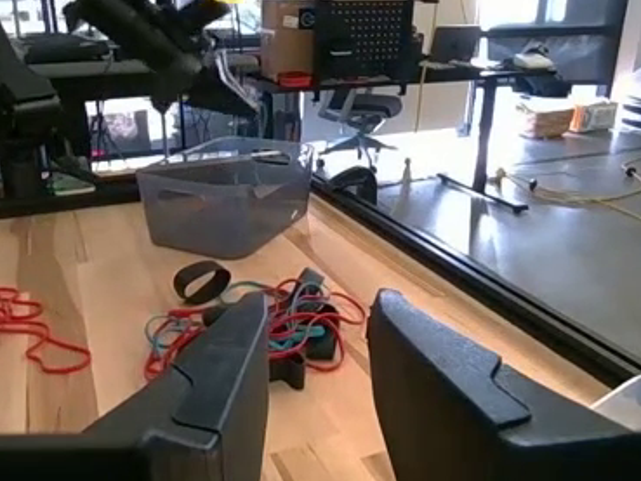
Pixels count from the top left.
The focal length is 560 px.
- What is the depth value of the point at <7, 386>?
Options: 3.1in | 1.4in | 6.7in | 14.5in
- 14.5in
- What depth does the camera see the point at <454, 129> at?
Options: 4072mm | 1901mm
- 4072mm
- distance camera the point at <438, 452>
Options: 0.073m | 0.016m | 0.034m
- 0.073m
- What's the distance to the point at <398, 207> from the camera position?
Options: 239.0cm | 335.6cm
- 335.6cm
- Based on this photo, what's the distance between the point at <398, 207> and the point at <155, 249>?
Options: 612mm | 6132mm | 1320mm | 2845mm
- 2845mm
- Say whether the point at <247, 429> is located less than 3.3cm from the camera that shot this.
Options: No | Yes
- No
